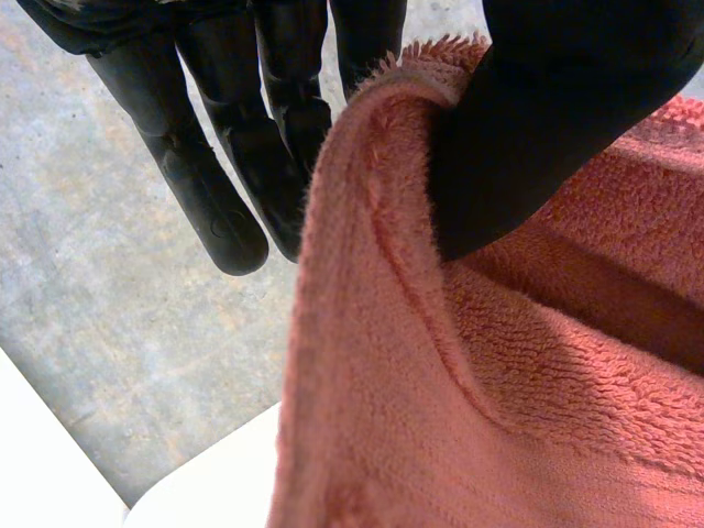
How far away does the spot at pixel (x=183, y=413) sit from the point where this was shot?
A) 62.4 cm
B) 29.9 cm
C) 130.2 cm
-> A
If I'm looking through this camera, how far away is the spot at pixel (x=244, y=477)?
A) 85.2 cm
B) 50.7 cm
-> B
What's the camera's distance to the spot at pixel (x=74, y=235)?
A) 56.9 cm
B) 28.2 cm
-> A
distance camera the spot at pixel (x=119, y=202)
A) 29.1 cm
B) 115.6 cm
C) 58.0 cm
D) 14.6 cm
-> C
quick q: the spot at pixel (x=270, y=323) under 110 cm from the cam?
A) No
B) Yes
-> B
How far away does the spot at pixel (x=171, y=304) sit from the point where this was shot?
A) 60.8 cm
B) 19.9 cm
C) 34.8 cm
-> A
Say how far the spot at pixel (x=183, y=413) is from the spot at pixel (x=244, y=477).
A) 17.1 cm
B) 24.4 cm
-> A
